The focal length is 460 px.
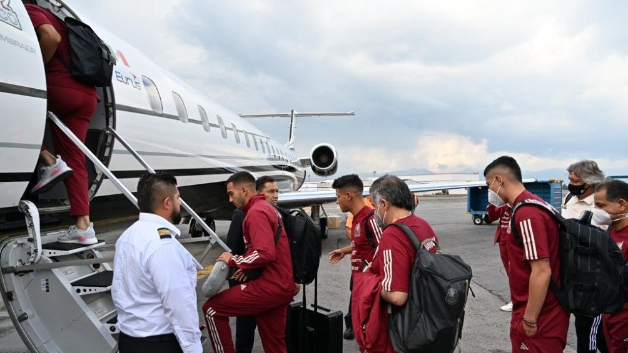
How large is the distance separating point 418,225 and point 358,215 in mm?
1696

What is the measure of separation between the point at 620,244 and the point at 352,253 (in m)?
2.21

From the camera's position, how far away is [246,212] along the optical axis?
14.1ft

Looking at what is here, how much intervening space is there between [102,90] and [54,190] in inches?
39.9

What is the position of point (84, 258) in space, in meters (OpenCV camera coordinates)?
(-1.79, 0.64, 3.62)

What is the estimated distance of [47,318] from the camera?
3.34 meters

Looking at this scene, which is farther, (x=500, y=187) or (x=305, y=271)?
(x=305, y=271)

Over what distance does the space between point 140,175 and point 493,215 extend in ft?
12.2

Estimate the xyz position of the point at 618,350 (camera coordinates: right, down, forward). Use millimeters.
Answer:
(2264, 1291, 3443)

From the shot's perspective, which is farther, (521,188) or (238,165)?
(238,165)

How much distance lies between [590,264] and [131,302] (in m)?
2.66

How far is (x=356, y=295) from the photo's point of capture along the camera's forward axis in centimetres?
280

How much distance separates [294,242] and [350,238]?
0.94 meters

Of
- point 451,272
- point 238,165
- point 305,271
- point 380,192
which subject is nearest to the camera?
point 451,272

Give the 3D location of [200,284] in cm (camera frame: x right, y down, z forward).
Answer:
(-188, 179, 768)

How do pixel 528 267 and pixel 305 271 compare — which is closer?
pixel 528 267

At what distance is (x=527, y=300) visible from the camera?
2900 millimetres

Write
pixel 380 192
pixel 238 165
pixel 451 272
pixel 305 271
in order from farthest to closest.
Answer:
pixel 238 165
pixel 305 271
pixel 380 192
pixel 451 272

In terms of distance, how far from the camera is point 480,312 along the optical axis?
6.07m

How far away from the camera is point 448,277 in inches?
96.3

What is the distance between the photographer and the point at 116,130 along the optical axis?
4.48m

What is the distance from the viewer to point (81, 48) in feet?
11.4

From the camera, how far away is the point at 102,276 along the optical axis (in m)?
3.58
